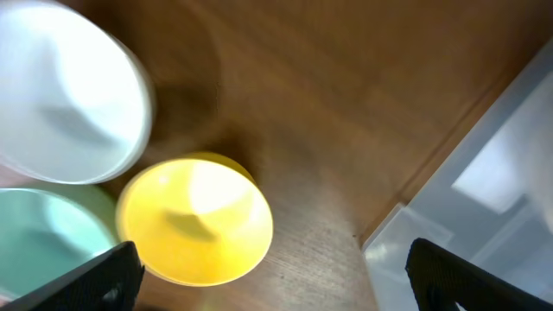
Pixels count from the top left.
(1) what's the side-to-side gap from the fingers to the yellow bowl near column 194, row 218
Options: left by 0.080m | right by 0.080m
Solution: left by 0.080m
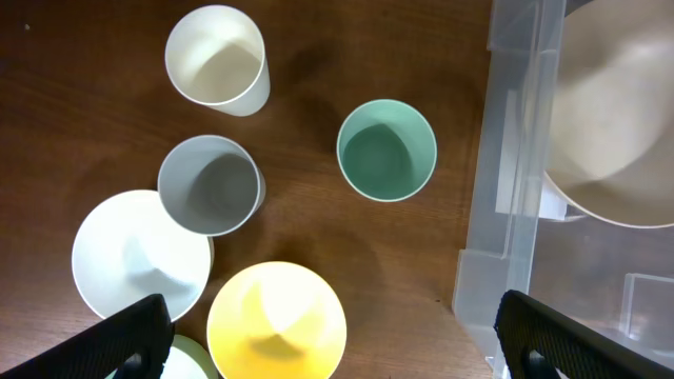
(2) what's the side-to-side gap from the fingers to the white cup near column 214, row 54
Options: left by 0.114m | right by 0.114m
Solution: left by 0.114m
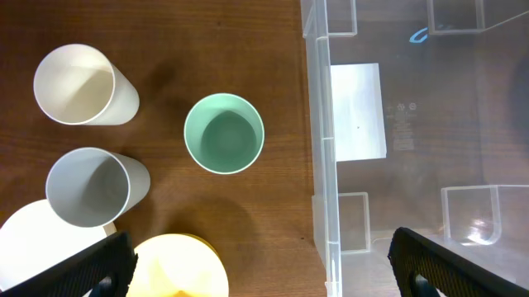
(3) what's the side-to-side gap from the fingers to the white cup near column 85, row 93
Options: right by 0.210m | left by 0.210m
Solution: left by 0.210m
